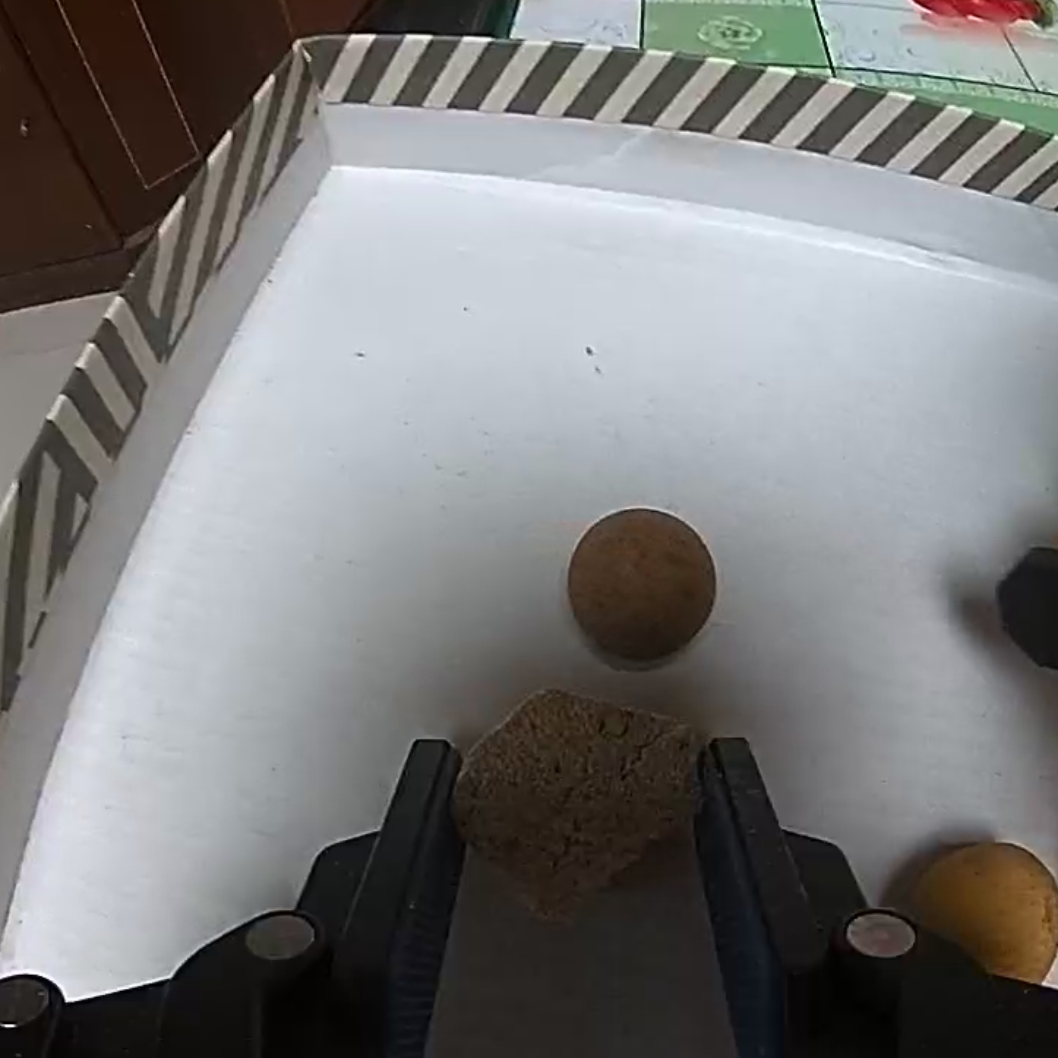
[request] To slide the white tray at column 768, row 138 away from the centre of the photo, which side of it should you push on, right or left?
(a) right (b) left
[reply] b
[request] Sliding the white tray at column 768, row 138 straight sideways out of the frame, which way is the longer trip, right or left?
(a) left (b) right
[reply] a
